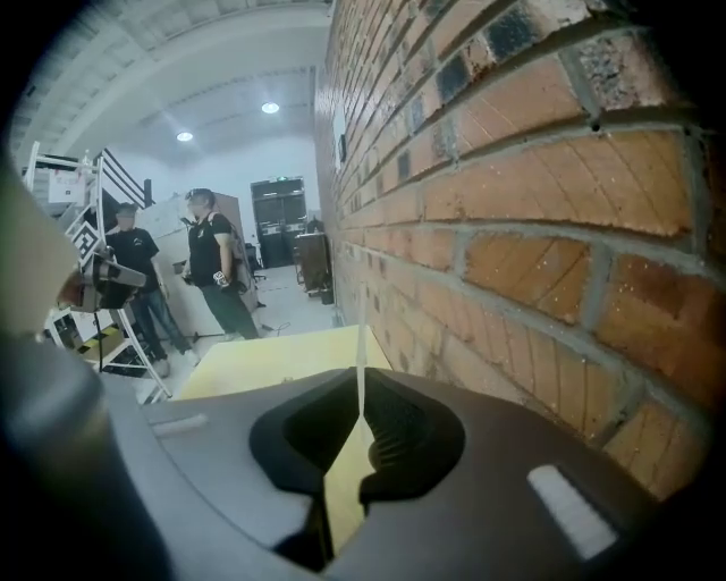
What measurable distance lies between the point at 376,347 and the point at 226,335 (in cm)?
218.5

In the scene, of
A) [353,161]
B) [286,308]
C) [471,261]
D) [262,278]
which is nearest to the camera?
[471,261]

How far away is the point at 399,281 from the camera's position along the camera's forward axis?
1.010 feet

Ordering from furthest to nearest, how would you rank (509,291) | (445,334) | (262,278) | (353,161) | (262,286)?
(262,278) > (262,286) > (353,161) > (445,334) > (509,291)

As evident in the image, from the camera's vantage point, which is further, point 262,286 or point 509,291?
point 262,286

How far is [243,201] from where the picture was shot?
4.19 m

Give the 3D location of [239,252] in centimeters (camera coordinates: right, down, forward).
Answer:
(-131.1, -34.7, 157.2)

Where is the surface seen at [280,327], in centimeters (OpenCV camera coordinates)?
(-106.9, 54.3, 204.9)

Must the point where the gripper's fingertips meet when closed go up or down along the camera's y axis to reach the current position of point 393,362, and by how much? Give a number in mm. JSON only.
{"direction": "down", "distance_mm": 142}

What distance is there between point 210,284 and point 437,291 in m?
1.84

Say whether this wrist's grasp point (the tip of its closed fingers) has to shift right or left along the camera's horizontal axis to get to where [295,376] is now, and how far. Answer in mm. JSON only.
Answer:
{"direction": "left", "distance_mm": 174}

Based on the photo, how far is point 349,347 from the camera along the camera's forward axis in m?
0.52

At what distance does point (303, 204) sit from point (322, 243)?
3090 mm

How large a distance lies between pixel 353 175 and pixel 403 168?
0.35 m

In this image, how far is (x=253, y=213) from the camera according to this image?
4.43 metres

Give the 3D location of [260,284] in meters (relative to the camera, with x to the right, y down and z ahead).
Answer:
(-2.529, -0.024, 3.824)

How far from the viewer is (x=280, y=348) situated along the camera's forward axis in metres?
0.52

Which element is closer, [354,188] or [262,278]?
[354,188]

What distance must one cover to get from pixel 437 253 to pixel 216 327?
8.394 ft

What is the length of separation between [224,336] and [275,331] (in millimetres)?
684

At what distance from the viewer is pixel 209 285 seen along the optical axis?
4.175 feet

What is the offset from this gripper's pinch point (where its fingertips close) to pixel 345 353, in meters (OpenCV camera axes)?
(-0.048, 0.152, 0.386)

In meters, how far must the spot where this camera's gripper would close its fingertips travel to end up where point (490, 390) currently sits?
0.14

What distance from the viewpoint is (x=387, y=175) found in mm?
280

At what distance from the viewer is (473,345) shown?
151 mm

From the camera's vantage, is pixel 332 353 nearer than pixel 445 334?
No

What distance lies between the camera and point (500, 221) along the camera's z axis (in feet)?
0.35
